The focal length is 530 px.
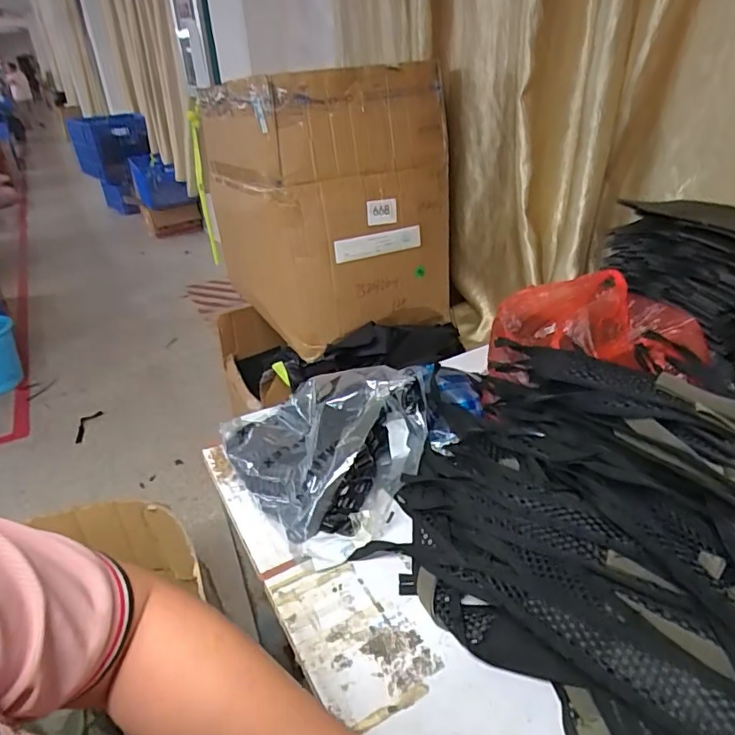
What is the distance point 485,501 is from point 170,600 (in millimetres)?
328

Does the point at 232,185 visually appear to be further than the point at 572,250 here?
Yes

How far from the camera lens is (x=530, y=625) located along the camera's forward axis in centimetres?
46.1

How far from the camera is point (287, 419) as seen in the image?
760 mm

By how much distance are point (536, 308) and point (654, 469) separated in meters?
0.315

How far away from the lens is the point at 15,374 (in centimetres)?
222.6

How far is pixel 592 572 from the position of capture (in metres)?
0.475

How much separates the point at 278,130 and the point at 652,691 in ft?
3.120

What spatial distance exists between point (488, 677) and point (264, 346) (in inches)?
47.19

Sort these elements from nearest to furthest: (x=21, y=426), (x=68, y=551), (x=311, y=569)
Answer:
(x=68, y=551) → (x=311, y=569) → (x=21, y=426)

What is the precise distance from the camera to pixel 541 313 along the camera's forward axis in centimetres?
75.5

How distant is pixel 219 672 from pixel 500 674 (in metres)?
0.279

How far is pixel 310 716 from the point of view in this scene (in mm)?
312

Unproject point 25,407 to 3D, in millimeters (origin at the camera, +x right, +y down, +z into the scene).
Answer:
(-1416, 167, 2194)

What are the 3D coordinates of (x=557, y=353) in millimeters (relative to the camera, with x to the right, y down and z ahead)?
(234, -17, 650)

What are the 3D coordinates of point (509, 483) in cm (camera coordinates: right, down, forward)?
(15.2, 12.3, 56.5)

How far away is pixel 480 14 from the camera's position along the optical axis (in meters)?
1.108

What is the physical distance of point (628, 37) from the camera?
87.9cm

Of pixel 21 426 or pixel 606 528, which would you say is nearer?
pixel 606 528

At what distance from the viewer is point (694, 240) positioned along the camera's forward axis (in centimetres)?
76.4

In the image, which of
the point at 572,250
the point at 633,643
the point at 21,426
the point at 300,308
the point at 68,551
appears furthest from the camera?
the point at 21,426

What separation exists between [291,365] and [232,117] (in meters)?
0.536

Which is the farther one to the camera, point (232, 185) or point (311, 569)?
point (232, 185)
